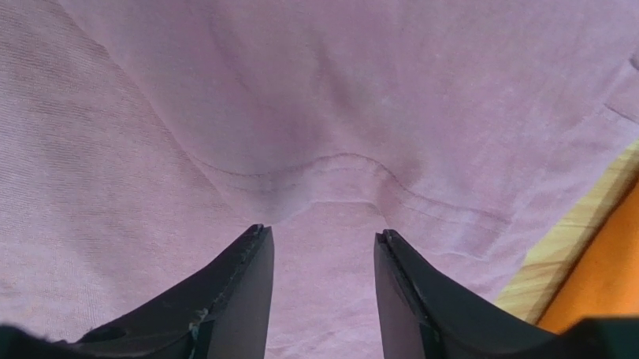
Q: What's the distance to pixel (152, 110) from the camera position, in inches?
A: From the viewpoint of this photo, pixel (152, 110) is 6.0 in away.
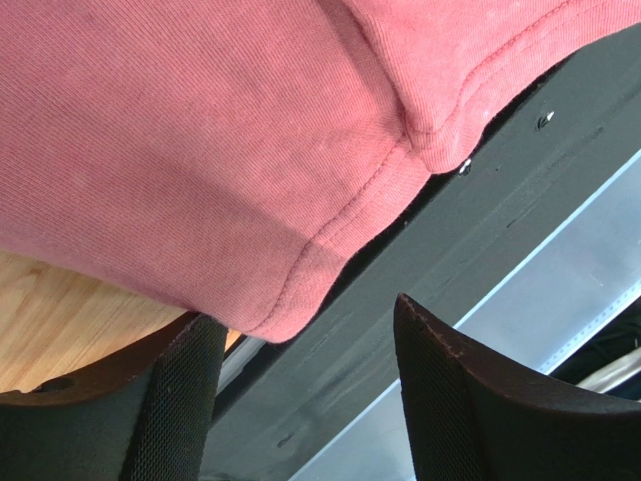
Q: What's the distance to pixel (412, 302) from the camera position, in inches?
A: From the viewpoint of this photo, pixel (412, 302) is 5.3 in away.
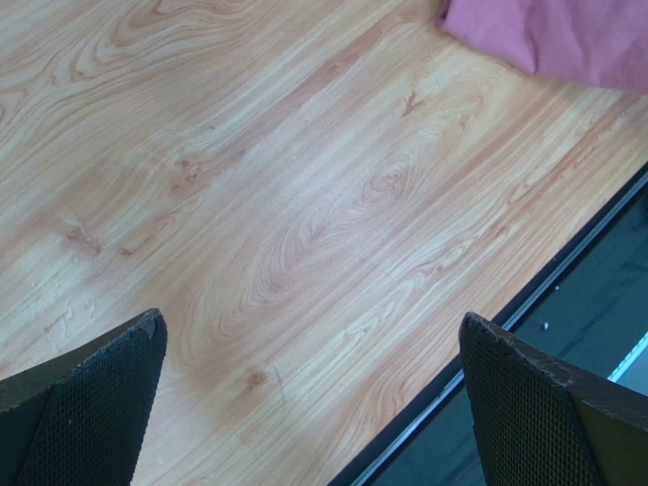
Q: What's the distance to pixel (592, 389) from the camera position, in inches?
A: From the viewpoint of this photo, pixel (592, 389) is 3.6 in away.
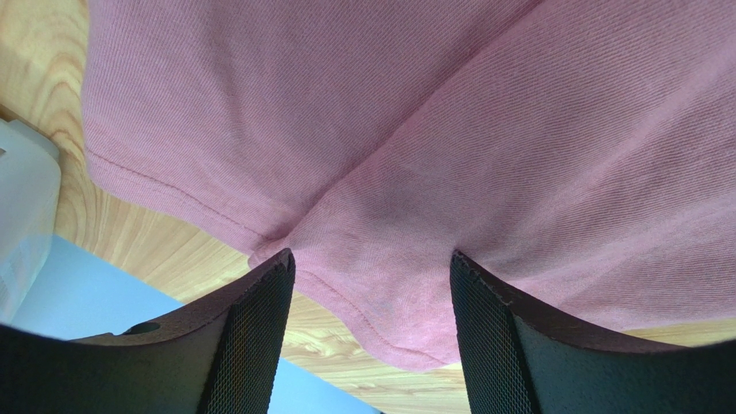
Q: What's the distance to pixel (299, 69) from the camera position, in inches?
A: From the viewpoint of this photo, pixel (299, 69) is 4.0 in away.
